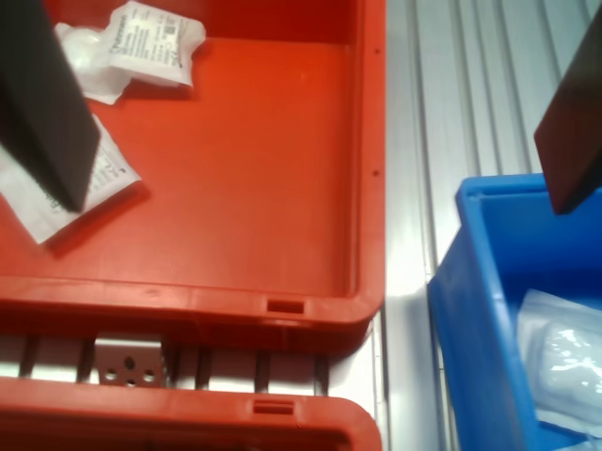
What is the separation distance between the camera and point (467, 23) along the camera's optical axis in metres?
0.529

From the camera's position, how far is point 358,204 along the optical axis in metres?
0.361

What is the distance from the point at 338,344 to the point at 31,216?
0.766 ft

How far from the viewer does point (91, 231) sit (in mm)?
428

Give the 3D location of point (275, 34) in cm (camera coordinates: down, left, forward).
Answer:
(-16.4, 2.3, 50.8)

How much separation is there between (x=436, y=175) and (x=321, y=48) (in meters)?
0.157

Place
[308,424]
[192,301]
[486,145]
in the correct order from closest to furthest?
[308,424] → [192,301] → [486,145]

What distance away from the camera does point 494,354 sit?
0.293 m

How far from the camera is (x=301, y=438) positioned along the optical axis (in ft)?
1.026

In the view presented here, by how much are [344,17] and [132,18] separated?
0.176 m

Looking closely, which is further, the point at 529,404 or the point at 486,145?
the point at 486,145

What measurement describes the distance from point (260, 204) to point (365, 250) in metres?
0.126

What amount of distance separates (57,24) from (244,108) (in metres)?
0.185

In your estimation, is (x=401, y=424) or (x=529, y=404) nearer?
(x=529, y=404)

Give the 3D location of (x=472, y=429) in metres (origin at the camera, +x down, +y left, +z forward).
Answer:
(0.125, -0.101, 0.343)

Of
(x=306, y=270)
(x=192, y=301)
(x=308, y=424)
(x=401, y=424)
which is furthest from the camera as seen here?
(x=306, y=270)

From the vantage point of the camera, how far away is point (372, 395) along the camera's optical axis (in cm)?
38.0

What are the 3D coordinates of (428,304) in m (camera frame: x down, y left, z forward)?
(0.061, -0.090, 0.408)

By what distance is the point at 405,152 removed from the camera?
1.531 feet

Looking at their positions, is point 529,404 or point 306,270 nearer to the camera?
point 529,404

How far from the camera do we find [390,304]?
40.8cm

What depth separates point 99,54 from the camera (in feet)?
1.524

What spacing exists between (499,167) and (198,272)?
0.250m
